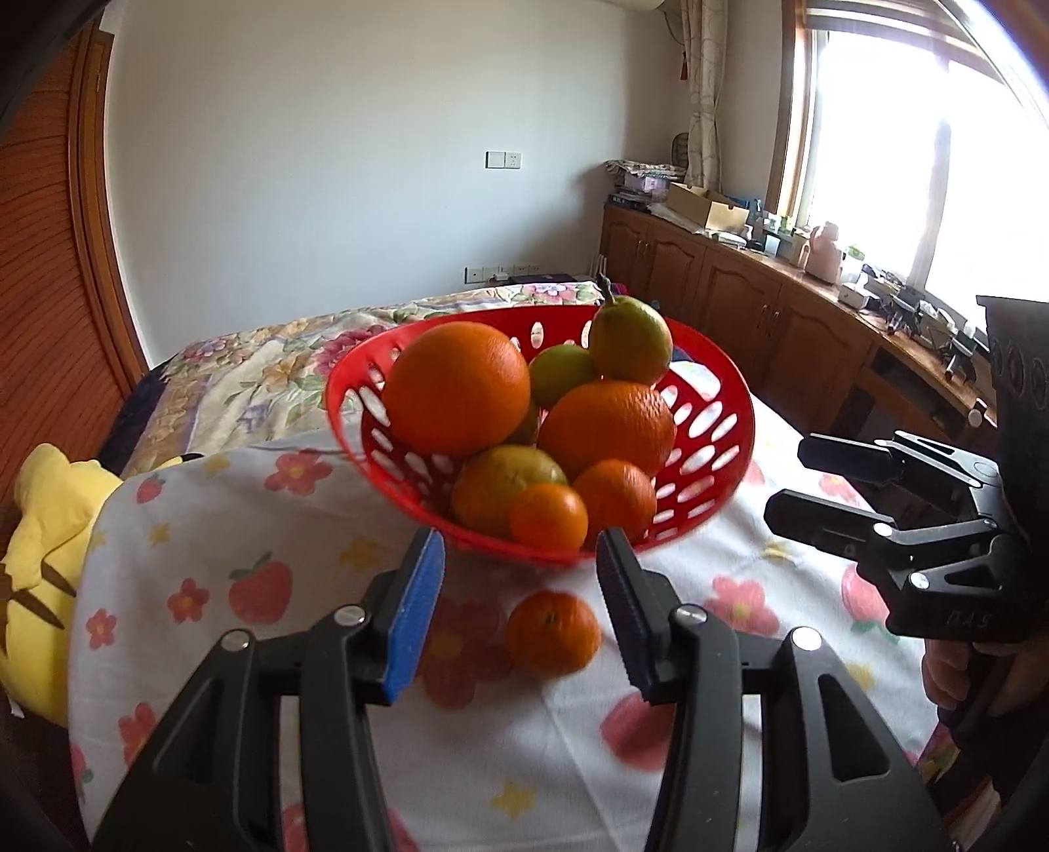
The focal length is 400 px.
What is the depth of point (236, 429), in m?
0.682
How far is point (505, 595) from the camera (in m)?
0.219
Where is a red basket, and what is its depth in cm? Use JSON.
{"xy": [708, 463], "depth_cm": 22.2}
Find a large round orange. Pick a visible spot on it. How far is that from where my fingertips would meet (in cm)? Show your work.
Where the fingertips would meet: at (520, 540), depth ~ 13.1 cm
Large round orange: at (457, 392), depth ~ 20.4 cm
Forward = object depth - fingertip depth = 20.4 - 13.1 = 7.3 cm
Right of the fingertips ~ -3.3 cm
Down from the fingertips ~ -5.7 cm
Total distance = sqrt(forward**2 + right**2 + down**2) = sqrt(7.3**2 + (-3.3)**2 + (-5.7)**2) = 9.8 cm
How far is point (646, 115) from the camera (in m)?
1.581
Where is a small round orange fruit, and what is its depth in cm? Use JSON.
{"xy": [551, 631], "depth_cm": 16.6}
